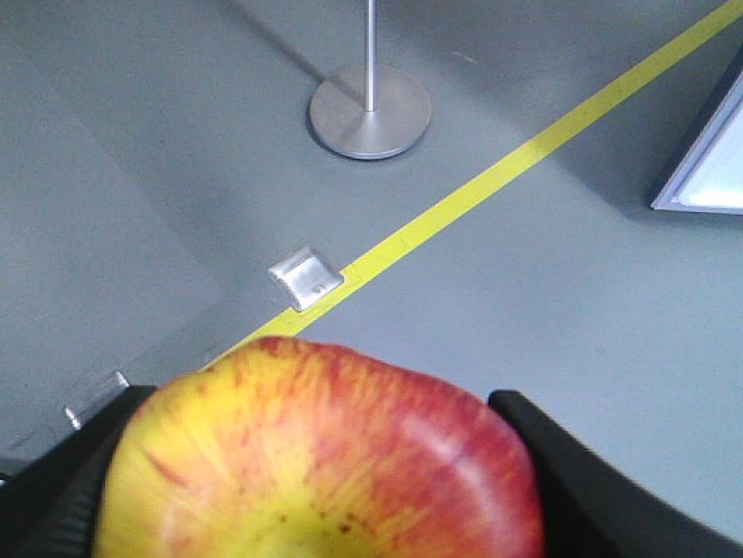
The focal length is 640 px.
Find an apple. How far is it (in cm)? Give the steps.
Pixel: (299, 474)
Edges: (108, 472), (533, 472)
Span in pixels = 533 - 108 = 425 px
Real span ≈ 6.2 cm
Depth = focal length · real span / span in pixels = 640 · 6.2 / 425 = 9.3 cm
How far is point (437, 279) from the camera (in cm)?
126.5
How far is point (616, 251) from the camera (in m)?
1.28
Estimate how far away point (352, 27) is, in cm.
165.4
